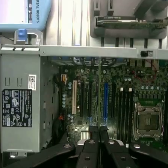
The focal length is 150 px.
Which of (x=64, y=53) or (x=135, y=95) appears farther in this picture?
(x=135, y=95)

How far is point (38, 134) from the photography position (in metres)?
0.254

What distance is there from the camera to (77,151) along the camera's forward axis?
0.102 m

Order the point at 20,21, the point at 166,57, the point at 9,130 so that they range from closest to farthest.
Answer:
the point at 166,57 → the point at 9,130 → the point at 20,21

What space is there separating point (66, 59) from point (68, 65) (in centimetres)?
10.4

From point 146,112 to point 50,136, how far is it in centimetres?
24.7

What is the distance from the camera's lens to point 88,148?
0.319 ft

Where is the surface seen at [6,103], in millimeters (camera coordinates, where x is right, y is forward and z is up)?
(-129, 252, -33)

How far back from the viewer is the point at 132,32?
0.388 meters

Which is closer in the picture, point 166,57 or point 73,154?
point 73,154

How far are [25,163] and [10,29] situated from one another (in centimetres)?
38.3

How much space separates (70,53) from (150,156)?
189 mm

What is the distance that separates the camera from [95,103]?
392mm

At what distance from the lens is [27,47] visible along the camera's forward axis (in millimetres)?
245

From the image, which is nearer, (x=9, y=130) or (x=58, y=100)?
(x=9, y=130)

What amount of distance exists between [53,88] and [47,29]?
0.173 meters

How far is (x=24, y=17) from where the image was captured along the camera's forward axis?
0.380 metres

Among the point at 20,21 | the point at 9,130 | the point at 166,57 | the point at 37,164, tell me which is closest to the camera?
the point at 37,164

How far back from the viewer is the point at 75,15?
1.319 ft

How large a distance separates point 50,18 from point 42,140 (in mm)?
309

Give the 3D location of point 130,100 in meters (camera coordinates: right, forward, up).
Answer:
(0.124, 0.385, -0.045)

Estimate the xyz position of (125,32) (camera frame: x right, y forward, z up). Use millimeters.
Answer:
(111, 390, 137)

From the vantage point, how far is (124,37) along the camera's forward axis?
15.54 inches
